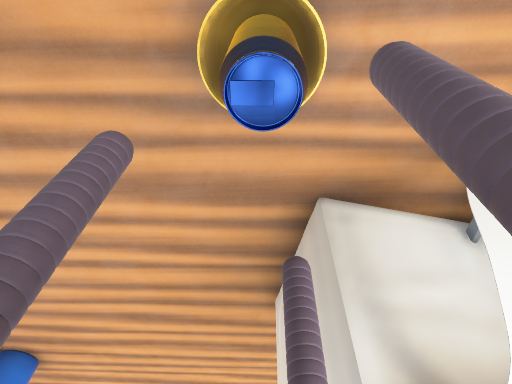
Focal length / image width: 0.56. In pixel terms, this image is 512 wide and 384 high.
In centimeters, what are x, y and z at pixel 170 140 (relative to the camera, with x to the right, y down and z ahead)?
(-8.9, -5.4, 30.9)

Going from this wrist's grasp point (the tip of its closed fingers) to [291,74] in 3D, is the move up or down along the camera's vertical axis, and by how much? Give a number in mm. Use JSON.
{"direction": "up", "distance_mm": 51}

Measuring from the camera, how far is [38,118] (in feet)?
0.974

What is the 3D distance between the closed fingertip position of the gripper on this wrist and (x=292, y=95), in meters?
0.050

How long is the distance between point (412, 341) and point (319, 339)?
145 millimetres

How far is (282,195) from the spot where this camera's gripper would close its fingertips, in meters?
0.212

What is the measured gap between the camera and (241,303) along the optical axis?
1.620 ft

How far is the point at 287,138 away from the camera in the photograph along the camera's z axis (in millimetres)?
304

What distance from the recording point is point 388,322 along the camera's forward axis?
239 millimetres

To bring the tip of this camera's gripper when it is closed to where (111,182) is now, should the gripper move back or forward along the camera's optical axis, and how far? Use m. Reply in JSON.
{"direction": "back", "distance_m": 0.030}

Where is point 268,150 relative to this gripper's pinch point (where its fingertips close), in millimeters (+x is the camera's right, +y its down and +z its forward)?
(10, -34, 172)

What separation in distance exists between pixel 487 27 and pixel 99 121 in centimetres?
35.5

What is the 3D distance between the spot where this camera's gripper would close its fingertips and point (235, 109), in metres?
0.048

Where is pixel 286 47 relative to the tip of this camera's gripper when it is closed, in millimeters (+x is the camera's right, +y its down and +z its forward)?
(12, -65, 14)

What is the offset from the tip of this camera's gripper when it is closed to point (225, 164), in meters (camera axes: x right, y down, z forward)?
(-0.037, -0.020, 0.185)

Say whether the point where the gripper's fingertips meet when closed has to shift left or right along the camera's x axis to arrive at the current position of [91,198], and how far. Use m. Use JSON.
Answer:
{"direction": "left", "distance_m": 0.058}

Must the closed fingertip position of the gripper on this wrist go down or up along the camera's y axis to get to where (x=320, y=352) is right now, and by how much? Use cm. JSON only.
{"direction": "down", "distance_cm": 8.1}

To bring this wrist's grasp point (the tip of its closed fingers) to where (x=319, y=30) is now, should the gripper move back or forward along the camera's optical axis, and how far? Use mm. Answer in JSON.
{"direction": "forward", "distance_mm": 53}

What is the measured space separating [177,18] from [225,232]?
247 mm

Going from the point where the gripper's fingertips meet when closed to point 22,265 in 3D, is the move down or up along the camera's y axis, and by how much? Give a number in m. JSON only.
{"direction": "down", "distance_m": 0.028}
